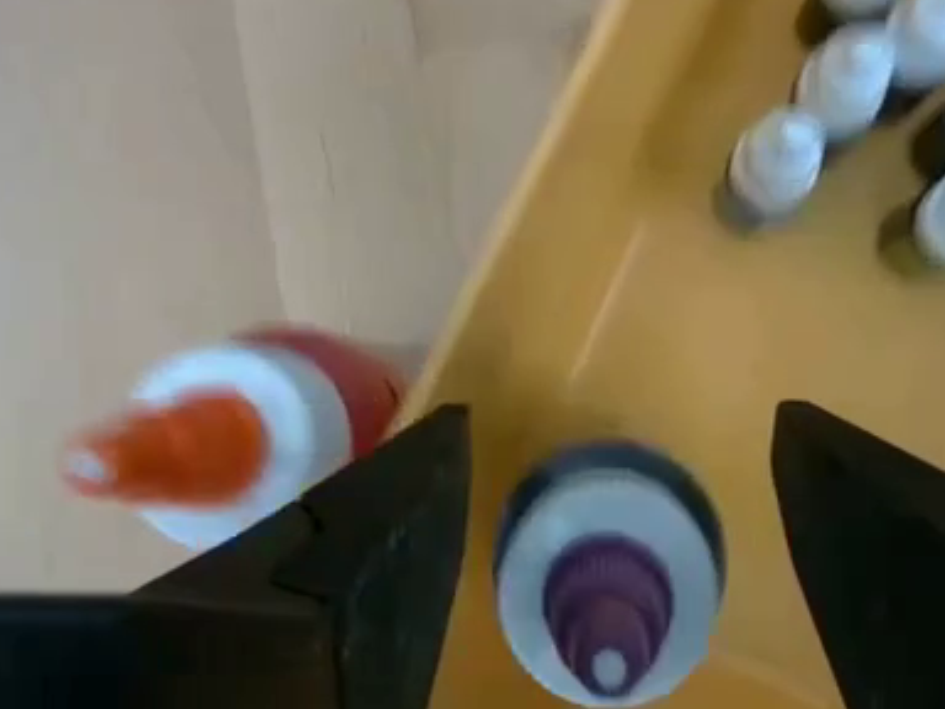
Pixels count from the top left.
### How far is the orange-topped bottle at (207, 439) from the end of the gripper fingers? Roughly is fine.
5 centimeters

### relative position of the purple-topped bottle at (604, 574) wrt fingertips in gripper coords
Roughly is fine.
0 centimeters left, 1 centimeter down, 2 centimeters back

